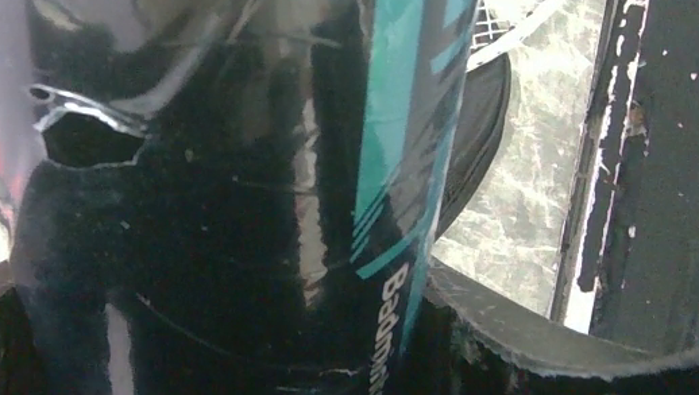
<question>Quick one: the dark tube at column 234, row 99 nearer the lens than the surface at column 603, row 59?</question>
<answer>yes</answer>
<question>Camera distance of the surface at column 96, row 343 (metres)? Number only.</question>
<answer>0.074</answer>
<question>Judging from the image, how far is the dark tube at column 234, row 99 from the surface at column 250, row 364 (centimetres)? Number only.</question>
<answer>3.7</answer>
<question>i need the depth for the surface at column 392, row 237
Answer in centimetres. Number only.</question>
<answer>7.8</answer>
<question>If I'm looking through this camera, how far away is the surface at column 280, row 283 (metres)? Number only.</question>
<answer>0.071</answer>
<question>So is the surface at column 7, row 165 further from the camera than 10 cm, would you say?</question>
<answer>no</answer>
